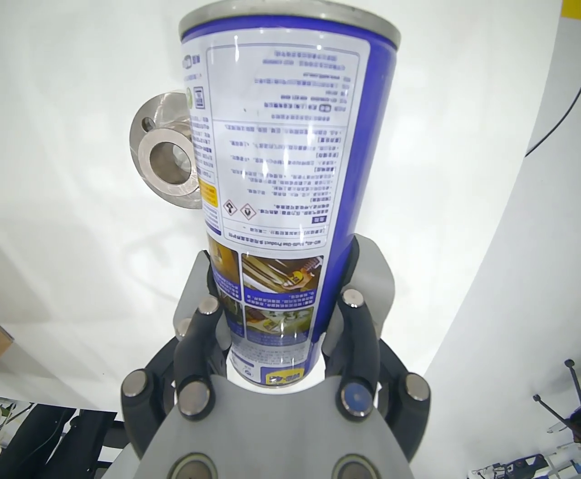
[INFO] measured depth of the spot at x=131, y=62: 9 cm.
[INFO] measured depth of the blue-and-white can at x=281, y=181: 6 cm.
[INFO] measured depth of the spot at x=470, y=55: 8 cm.
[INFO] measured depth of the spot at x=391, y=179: 12 cm.
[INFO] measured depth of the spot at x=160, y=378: 7 cm.
